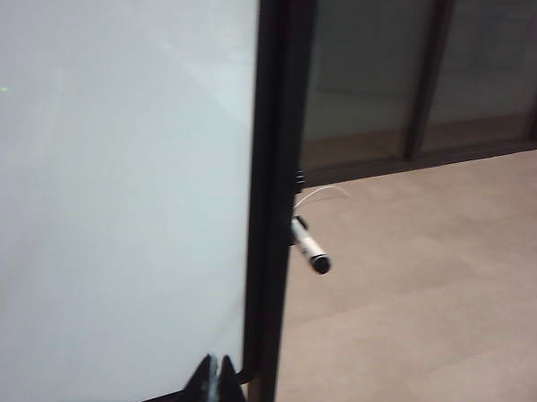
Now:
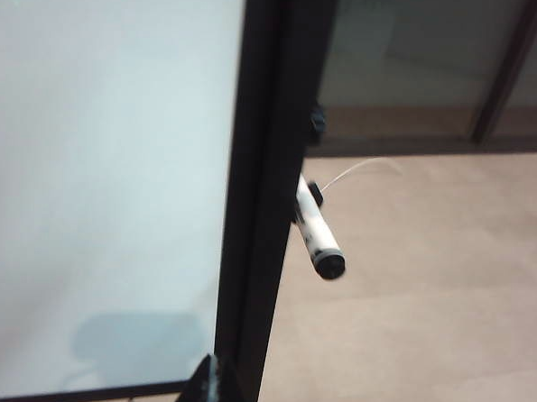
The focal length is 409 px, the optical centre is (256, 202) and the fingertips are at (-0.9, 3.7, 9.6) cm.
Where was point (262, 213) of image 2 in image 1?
[271, 241]
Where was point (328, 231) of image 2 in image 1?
[317, 244]
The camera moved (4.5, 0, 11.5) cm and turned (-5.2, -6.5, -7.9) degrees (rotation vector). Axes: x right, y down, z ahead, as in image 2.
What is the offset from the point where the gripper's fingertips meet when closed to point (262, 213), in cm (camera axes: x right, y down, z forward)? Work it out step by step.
In image 1: (271, 241)
Lens distortion: small
With the camera's turn undone = (271, 241) rotated by (5.2, 6.5, 7.9) degrees = (315, 209)
Shift in x = 315 - 262 = 53 px
Pixels from centre = 315 - 256 = 59 px
Depth = (focal length × move right - pixels from centre × move ahead) / shift = (409 × 4.5 - 59 × 11.5) / 53 = (1840.5 - 678.5) / 53 = 1162 / 53 = 21.9 cm
Right of the camera = (x - centre x) × depth / focal length = (262 - 256) × 21.9 / 409 = 0.3 cm
Down from the camera = (y - centre y) × depth / focal length = (213 - 202) × 21.9 / 409 = 0.6 cm
From the fingertips = (right, down, depth) - fingertips = (0.3, 0.6, 21.9) - (-0.9, 3.7, 9.6) = (1.2, -3.1, 12.3) cm
Between the fingers? no
